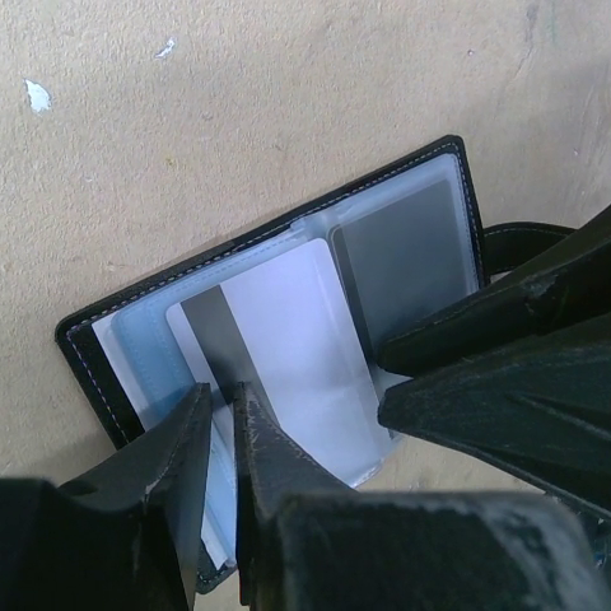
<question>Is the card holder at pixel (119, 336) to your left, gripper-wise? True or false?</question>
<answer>true</answer>
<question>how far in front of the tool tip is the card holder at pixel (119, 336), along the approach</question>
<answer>0.006 m from the fingertips.</answer>
